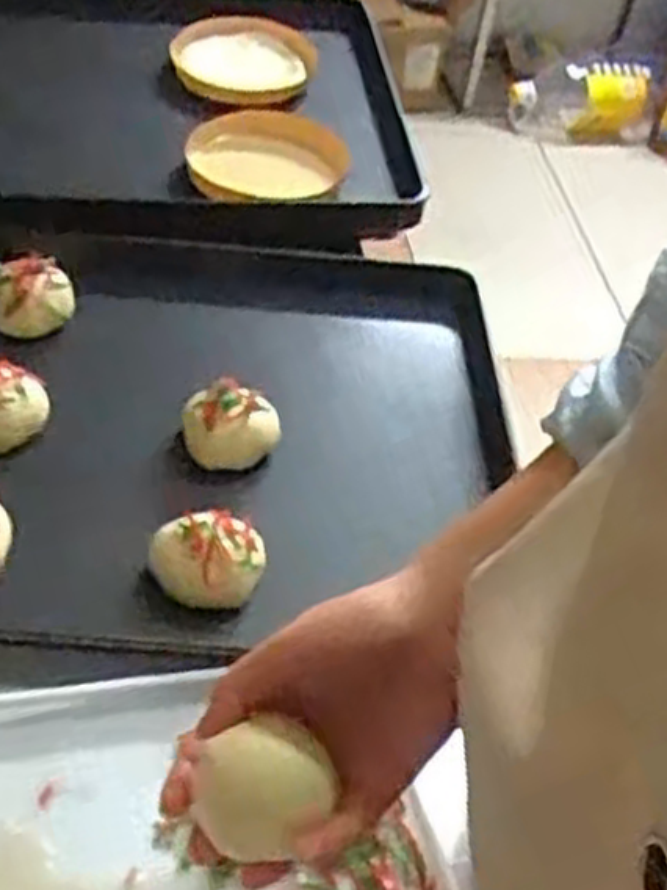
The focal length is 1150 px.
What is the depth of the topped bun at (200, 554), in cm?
71.8
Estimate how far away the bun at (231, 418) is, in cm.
79.9
